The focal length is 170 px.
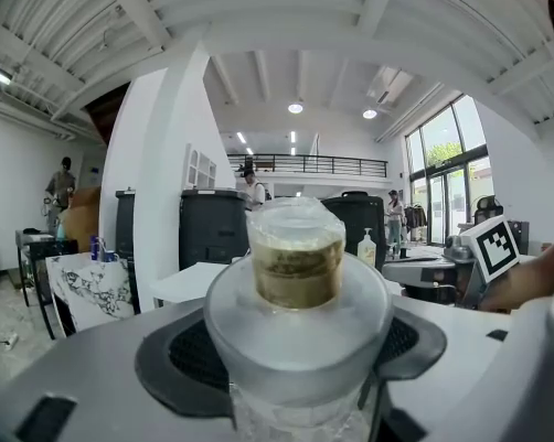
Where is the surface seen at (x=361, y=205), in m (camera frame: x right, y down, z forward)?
(0.545, -0.098, 0.988)

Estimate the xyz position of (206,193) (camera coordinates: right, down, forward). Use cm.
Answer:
(-50.7, -19.4, 116.5)

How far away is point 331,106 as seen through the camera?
222.21 inches

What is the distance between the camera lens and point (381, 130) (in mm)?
5736

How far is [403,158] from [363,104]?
105.17 inches

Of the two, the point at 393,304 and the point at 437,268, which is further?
the point at 437,268

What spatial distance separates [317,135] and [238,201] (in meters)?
6.215

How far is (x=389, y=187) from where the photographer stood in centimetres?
601.3

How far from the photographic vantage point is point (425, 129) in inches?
153.96

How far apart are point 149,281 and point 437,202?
21.770ft

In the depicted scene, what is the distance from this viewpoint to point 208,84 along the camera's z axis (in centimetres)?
485.2

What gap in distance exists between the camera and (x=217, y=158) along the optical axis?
3.458 meters

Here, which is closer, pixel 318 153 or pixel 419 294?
pixel 419 294

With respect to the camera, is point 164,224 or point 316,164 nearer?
point 164,224

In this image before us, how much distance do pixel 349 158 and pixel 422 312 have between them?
7.219m

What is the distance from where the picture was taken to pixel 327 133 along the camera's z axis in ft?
19.934

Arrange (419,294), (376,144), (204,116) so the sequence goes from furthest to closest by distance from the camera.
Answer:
1. (376,144)
2. (204,116)
3. (419,294)

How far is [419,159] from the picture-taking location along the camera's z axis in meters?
4.472

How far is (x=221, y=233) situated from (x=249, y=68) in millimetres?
6269

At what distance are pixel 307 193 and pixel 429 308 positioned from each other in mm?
7115

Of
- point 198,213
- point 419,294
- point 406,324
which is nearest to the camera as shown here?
point 406,324

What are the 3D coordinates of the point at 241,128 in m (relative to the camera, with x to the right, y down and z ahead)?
(-1.492, -3.642, 6.051)

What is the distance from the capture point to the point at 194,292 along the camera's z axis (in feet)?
2.322
